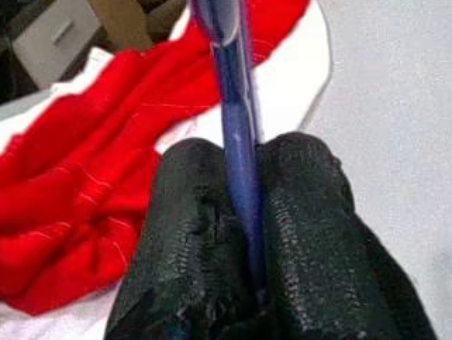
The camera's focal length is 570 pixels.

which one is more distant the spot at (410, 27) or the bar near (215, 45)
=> The spot at (410, 27).
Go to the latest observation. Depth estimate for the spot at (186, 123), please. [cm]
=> 46.1 centimetres.
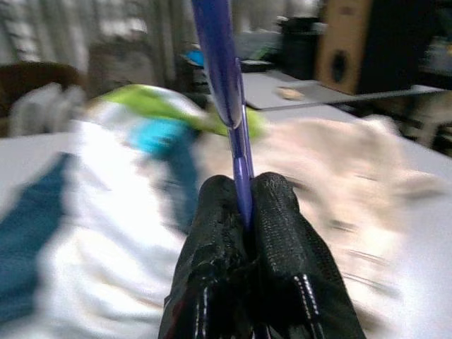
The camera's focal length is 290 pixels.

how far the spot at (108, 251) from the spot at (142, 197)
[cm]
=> 5.6 centimetres.
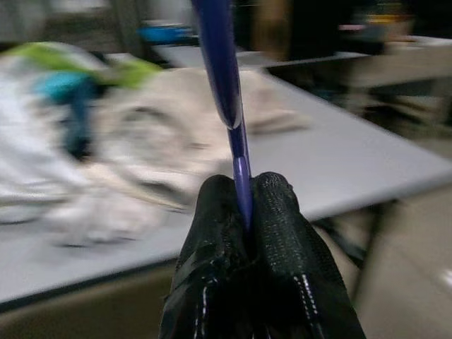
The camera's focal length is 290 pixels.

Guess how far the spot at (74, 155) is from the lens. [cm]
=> 37.2 centimetres.
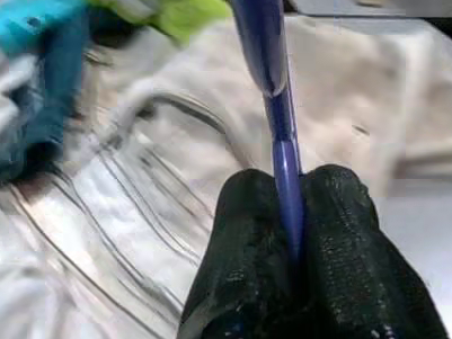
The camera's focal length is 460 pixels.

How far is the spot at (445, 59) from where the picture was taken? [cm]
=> 38.6 centimetres.
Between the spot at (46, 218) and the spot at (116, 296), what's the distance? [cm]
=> 7.5 centimetres.
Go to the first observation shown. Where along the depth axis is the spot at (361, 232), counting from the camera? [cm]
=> 7.2 centimetres.
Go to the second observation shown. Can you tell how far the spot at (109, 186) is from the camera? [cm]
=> 27.1 centimetres.
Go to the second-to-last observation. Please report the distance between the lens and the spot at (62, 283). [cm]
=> 25.1 centimetres.
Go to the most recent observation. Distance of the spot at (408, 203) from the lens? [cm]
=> 35.0 centimetres.
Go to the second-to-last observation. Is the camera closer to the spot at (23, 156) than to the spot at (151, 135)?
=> Yep.
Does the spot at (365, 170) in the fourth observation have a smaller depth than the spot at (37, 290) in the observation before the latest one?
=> Nope.
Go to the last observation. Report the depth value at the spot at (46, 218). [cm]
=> 29.8 centimetres.
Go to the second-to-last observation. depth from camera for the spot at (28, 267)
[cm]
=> 26.4 centimetres.
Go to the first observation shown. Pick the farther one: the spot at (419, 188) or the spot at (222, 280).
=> The spot at (419, 188).
